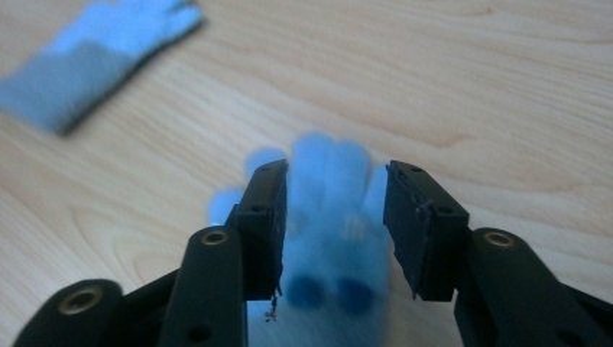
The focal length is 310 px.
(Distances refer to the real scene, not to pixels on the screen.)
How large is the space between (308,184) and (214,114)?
0.07 metres

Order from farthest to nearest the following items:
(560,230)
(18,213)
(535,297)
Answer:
(18,213) > (560,230) > (535,297)

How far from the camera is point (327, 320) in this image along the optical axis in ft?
0.37

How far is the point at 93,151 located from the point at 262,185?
133mm

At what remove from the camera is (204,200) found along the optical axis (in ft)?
0.50

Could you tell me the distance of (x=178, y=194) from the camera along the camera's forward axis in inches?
6.06

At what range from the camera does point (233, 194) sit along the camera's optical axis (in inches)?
5.93

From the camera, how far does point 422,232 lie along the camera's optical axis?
7.5cm

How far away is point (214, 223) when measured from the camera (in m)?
0.14

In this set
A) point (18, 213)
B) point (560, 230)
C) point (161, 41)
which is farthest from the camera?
point (161, 41)

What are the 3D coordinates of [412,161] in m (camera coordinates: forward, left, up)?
(0.151, -0.052, 0.006)

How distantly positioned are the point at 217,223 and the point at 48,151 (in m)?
0.11

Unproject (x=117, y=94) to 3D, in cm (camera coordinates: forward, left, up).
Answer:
(18.6, 11.2, 4.8)

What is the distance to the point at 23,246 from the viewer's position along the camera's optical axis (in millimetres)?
149

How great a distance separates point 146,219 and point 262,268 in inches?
3.87

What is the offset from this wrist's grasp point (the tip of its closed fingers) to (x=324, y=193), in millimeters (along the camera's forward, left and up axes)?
(25, 1, 0)

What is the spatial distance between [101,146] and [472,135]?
0.639 ft

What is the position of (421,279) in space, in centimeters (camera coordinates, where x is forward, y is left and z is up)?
(7.7, -2.9, -2.6)

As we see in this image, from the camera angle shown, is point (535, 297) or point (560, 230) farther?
point (560, 230)

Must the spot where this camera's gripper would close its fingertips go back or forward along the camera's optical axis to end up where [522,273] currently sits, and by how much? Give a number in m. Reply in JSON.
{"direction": "back", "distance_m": 0.054}

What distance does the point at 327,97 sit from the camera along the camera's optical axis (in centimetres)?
17.2

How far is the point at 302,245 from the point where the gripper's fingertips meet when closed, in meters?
0.03

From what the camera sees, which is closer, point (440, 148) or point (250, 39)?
point (440, 148)

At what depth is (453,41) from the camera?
184 mm

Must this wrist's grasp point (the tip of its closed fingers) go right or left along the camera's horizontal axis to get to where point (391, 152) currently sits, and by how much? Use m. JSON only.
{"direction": "right", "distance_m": 0.033}

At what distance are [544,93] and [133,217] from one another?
21.7 centimetres

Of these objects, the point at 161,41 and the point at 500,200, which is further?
the point at 161,41
